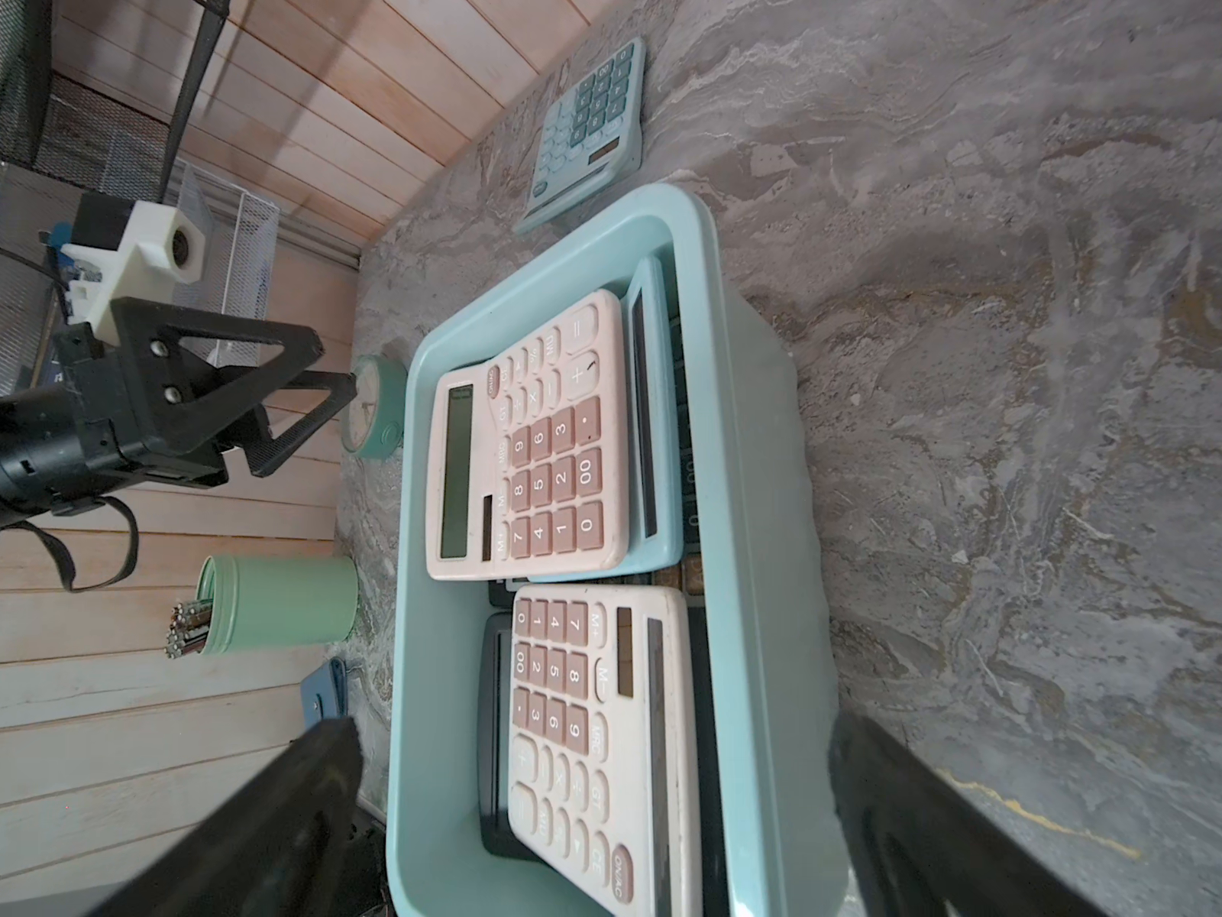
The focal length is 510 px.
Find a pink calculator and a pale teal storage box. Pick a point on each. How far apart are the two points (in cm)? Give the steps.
Pink calculator: at (528, 428), depth ≈ 26.7 cm
Pale teal storage box: at (762, 743), depth ≈ 15.0 cm
Offset across the image ≈ 12.4 cm
Depth offset = 26.7 - 15.0 = 11.7 cm
Total distance = sqrt(offset across the image^2 + depth offset^2) = sqrt(12.4^2 + 11.7^2) = 17.0 cm
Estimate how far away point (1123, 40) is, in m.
0.222
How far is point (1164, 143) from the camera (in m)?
0.209
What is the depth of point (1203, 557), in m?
0.188
